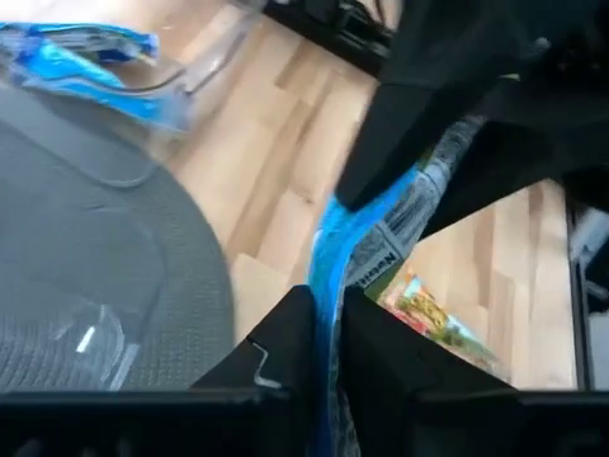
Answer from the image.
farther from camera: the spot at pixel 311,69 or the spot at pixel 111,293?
Comparing how far the spot at pixel 311,69 and the spot at pixel 111,293 are from the camera, the farther is the spot at pixel 311,69.
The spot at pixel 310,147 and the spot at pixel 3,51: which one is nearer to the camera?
Between the spot at pixel 310,147 and the spot at pixel 3,51, the one that comes first in depth is the spot at pixel 3,51.
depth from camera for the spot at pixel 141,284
The depth of the spot at pixel 141,284 is 0.268 m.
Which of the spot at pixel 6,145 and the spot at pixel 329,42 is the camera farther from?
Checking the spot at pixel 6,145 against the spot at pixel 329,42, the farther from the camera turns out to be the spot at pixel 329,42.
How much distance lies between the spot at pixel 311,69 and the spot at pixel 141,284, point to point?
Measured in 3D, the distance from the spot at pixel 311,69 to the spot at pixel 141,284 is 0.295 m.
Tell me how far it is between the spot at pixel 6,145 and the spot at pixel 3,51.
In the real scene, the spot at pixel 6,145 and the spot at pixel 3,51 are separated by 0.076 m, point to point.
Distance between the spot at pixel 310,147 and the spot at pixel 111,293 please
The spot at pixel 310,147 and the spot at pixel 111,293 are 0.217 m apart.
